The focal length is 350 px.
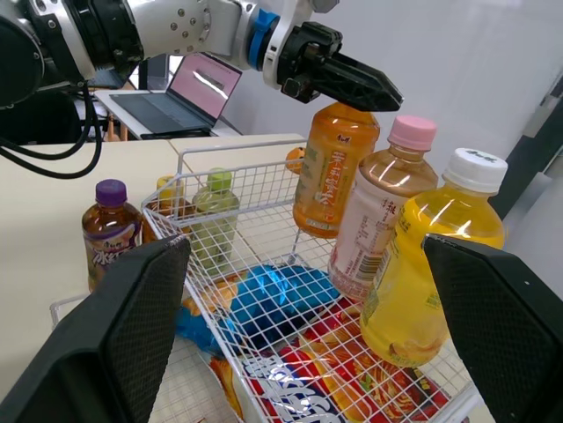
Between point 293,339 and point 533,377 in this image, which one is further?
point 293,339

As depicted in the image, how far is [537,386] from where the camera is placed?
0.061 m

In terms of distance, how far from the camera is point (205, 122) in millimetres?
1151

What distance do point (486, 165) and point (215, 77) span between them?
1.144 metres

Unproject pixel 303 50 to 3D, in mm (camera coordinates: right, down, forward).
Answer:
(16, -130, 276)

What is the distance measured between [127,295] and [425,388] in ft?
1.016

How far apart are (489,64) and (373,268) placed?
0.634 meters

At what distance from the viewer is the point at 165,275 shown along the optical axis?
82mm

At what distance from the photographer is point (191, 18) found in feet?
0.925

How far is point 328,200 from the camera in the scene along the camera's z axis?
1.005 feet

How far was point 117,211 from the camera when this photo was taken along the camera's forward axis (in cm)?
35.3

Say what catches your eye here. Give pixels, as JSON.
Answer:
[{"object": "open laptop", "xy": [204, 87]}]

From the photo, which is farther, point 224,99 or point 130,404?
point 224,99

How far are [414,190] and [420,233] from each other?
4.5 centimetres

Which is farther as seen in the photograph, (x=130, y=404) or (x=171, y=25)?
(x=171, y=25)

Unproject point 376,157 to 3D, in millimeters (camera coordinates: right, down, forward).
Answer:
(67, -40, 251)

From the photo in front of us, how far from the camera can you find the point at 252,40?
0.291 m

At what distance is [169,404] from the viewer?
0.324 meters
